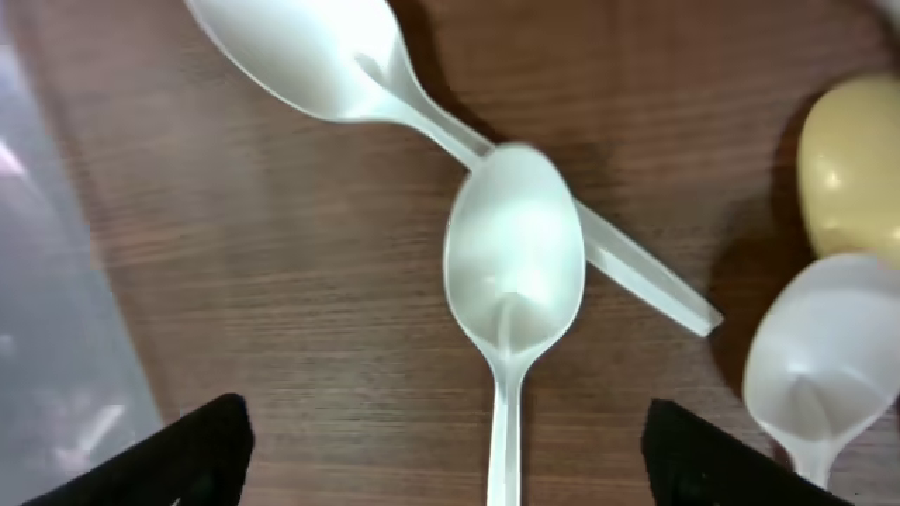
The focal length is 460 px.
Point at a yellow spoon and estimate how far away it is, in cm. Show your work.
Pixel: (850, 141)
Edge pixels: (847, 80), (847, 252)
Span in the image = 252 - 80 = 172 px
Actual span ≈ 4.0 cm
Distance = focal length · actual span / span in the image = 460 · 4.0 / 172 = 10.7 cm
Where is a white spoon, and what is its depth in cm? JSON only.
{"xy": [513, 267], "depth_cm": 11.8}
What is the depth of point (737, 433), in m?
0.14
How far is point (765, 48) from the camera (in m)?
0.11
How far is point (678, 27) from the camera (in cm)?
10.8
